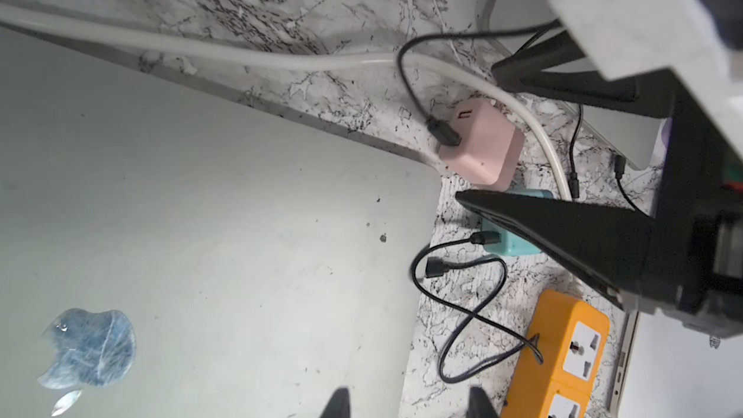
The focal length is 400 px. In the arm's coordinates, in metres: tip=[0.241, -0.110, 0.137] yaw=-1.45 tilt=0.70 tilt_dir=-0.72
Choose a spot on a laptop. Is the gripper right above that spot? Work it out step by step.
Laptop: at (686, 381)
Where the gripper would land: (276, 290)
Gap right in the image ≈ 0.403 m
Gap up in the image ≈ -0.145 m
Image right, in the arm's axes = (cos(yaw), sin(yaw)) = (cos(-1.45), sin(-1.45)) = (0.121, -0.993)
Image up, in the arm's axes = (-sin(yaw), cos(yaw)) = (0.993, 0.121)
Move = gap right · image right + gap up · image up = 0.403 · (0.121, -0.993) + (-0.145) · (0.993, 0.121) = (-0.095, -0.418) m
Goal = tip + move = (0.241, -0.110) + (-0.095, -0.418) = (0.146, -0.528) m
Length of the move = √((-0.095)² + (-0.418)²) = 0.429 m
Lined up (within 0.02 m)? 0.429 ≥ 0.02, so no
